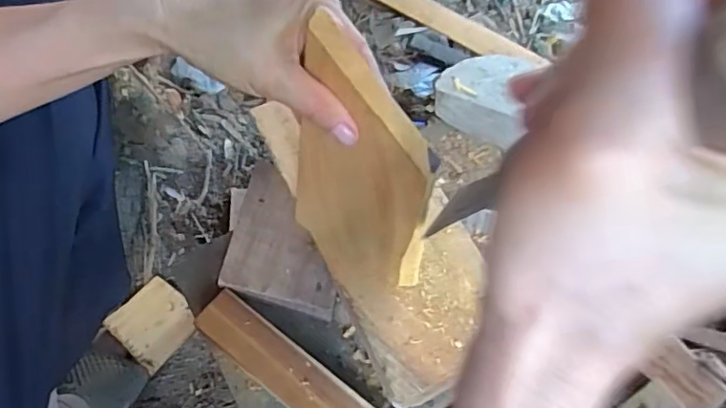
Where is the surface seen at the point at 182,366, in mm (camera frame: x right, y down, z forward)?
(-197, 177, 603)

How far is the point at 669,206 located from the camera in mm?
125

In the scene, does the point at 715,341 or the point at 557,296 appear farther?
the point at 715,341

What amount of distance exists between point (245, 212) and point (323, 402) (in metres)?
0.18

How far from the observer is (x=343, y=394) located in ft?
1.49

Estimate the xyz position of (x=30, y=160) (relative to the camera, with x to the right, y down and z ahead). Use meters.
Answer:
(-0.214, -0.028, 0.345)

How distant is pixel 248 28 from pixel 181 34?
0.04 meters

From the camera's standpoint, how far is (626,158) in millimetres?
120

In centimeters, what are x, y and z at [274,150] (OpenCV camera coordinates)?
(-7.7, -4.6, 48.3)

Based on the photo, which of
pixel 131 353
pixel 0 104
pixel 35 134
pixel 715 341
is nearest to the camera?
pixel 0 104

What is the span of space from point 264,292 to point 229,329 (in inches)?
1.65

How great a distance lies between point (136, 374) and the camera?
0.57m

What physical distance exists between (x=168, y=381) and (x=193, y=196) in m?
0.22

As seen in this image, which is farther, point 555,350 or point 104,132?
point 104,132

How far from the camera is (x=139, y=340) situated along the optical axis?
1.928 feet

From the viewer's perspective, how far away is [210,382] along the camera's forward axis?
0.60 meters

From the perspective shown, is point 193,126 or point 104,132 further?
point 193,126

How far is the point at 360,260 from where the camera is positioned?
44.1 cm

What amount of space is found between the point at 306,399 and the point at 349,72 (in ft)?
0.91

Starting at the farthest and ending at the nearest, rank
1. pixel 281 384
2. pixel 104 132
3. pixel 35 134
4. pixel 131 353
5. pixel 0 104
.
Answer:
1. pixel 131 353
2. pixel 281 384
3. pixel 104 132
4. pixel 35 134
5. pixel 0 104

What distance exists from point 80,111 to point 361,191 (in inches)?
7.71

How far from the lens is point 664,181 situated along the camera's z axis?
0.12m

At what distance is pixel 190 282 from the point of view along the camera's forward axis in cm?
53.0
